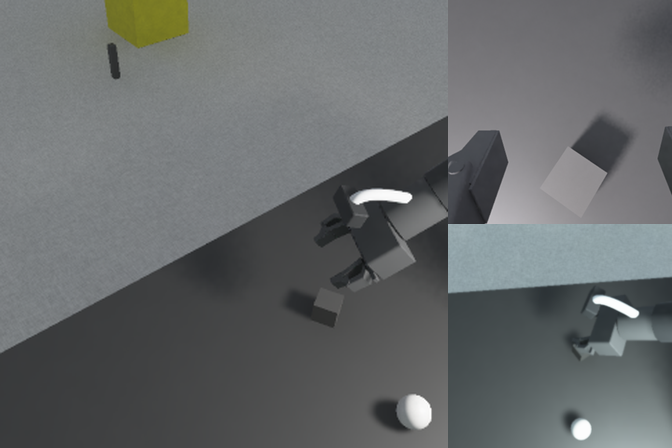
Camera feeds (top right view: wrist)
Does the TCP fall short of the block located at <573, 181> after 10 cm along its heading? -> No.
